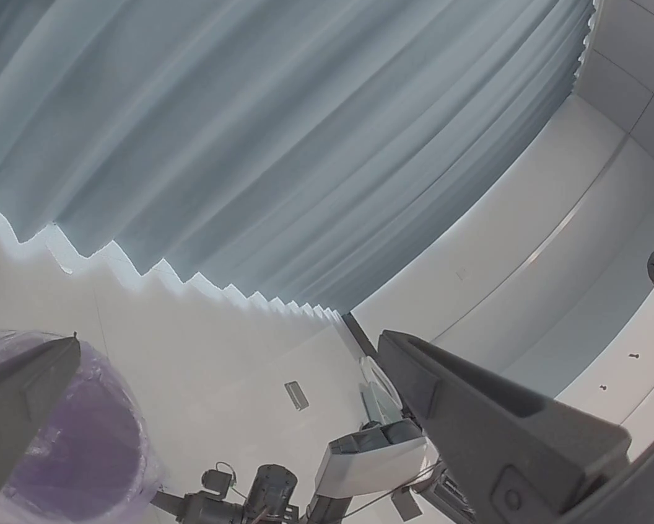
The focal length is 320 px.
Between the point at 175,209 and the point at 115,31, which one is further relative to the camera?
the point at 175,209

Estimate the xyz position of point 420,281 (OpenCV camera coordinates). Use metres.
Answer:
(0.747, 0.170, 2.686)

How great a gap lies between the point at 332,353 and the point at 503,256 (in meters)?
1.61

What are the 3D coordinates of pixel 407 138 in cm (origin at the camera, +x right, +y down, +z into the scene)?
(30.8, -42.7, 113.4)

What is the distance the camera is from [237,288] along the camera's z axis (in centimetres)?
134.4

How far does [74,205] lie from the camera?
1.939ft

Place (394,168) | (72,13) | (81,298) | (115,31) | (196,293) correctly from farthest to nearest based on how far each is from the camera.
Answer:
(394,168) → (196,293) → (81,298) → (115,31) → (72,13)

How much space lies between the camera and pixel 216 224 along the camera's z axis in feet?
3.17

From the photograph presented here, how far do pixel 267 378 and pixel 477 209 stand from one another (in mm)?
2222

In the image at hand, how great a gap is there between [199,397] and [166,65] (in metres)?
0.81

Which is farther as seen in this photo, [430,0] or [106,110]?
[430,0]

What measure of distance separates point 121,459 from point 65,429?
10.0cm

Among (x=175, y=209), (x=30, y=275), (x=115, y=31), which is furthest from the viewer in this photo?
(x=175, y=209)

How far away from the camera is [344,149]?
3.088 ft

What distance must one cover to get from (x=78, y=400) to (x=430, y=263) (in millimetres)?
2620

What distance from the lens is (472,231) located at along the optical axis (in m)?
2.65

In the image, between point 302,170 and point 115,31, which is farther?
point 302,170

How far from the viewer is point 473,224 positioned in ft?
8.71

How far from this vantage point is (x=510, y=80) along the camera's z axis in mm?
1341

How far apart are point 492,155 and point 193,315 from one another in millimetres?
1965

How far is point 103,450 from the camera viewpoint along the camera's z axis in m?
0.34

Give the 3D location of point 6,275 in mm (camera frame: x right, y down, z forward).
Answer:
(-634, 71, 448)

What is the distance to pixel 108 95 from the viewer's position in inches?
15.92
